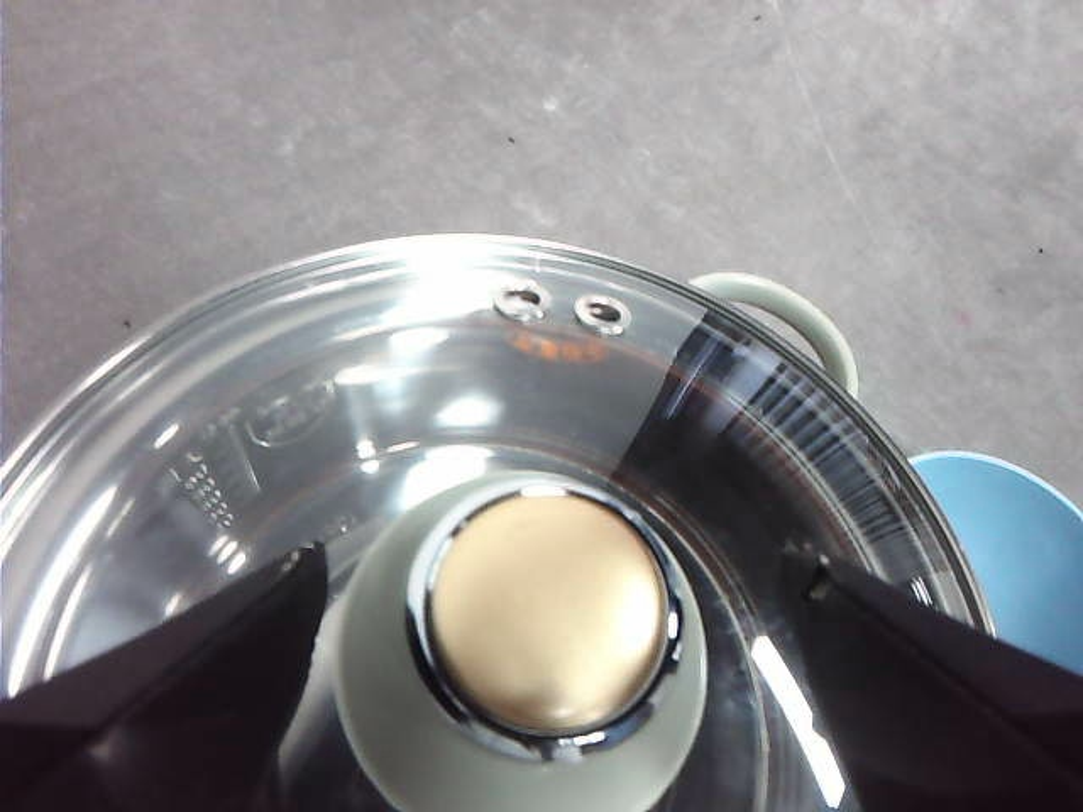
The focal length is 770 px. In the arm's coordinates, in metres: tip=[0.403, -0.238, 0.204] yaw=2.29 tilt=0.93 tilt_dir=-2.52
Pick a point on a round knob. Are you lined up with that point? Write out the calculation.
Round knob: at (542, 618)
Where the gripper would land if it went straight down: (552, 562)
Gap right in the image ≈ -0.002 m
Gap up in the image ≈ -0.010 m
Image right, in the arm's axes = (cos(yaw), sin(yaw)) = (cos(2.29), sin(2.29)) = (-0.659, 0.752)
Image up, in the arm's axes = (-sin(yaw), cos(yaw)) = (-0.752, -0.659)
Move = gap right * image right + gap up * image up = -0.002 * (-0.659, 0.752) + (-0.010) * (-0.752, -0.659) = (0.009, 0.005) m
New position = tip + move = (0.403, -0.238) + (0.009, 0.005) = (0.412, -0.233) m
Length of the move = sqrt(0.009^2 + 0.005^2) = 0.010 m
Lined up (within 0.02 m)? 0.010 < 0.02, so yes
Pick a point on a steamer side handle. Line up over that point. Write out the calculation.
Steamer side handle: at (796, 312)
Where the gripper would land if it went straight down: (552, 562)
Gap right in the image ≈ 0.091 m
Gap up in the image ≈ 0.118 m
Image right, in the arm's axes = (cos(yaw), sin(yaw)) = (cos(2.29), sin(2.29)) = (-0.659, 0.752)
Image up, in the arm's axes = (-sin(yaw), cos(yaw)) = (-0.752, -0.659)
Move = gap right * image right + gap up * image up = 0.091 * (-0.659, 0.752) + 0.118 * (-0.752, -0.659) = (-0.149, -0.009) m
New position = tip + move = (0.403, -0.238) + (-0.149, -0.009) = (0.254, -0.247) m
Length of the move = sqrt((-0.149)^2 + (-0.009)^2) = 0.149 m
Lined up to begin with (within 0.02 m)? 0.149 >= 0.02, so no
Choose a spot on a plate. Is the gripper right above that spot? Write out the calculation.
Plate: at (1017, 525)
Where the gripper would land if it went straight down: (552, 562)
Gap right in the image ≈ 0.216 m
Gap up in the image ≈ 0.082 m
Image right, in the arm's axes = (cos(yaw), sin(yaw)) = (cos(2.29), sin(2.29)) = (-0.659, 0.752)
Image up, in the arm's axes = (-sin(yaw), cos(yaw)) = (-0.752, -0.659)
Move = gap right * image right + gap up * image up = 0.216 * (-0.659, 0.752) + 0.082 * (-0.752, -0.659) = (-0.204, 0.108) m
New position = tip + move = (0.403, -0.238) + (-0.204, 0.108) = (0.199, -0.130) m
Length of the move = sqrt((-0.204)^2 + 0.108^2) = 0.231 m
Lined up (within 0.02 m)? 0.231 >= 0.02, so no
